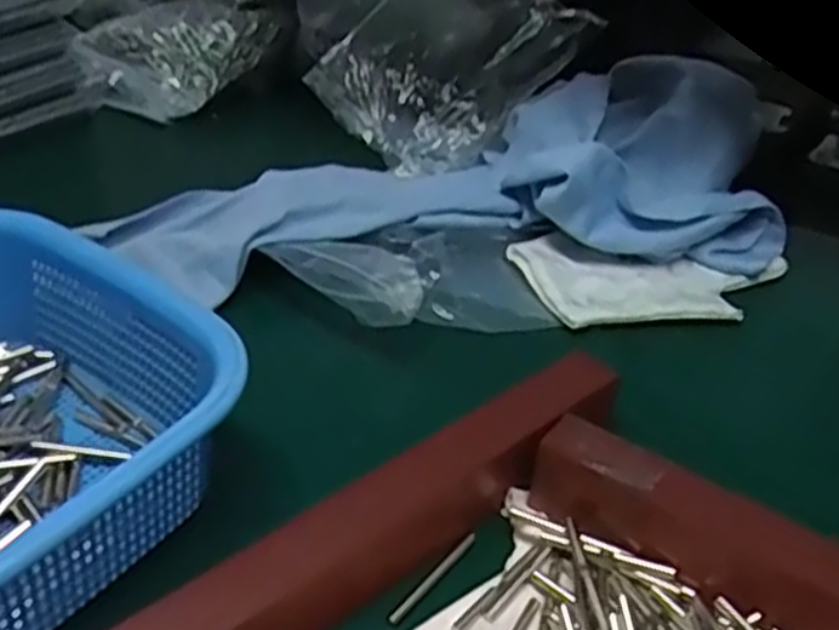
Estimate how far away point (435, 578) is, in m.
0.35
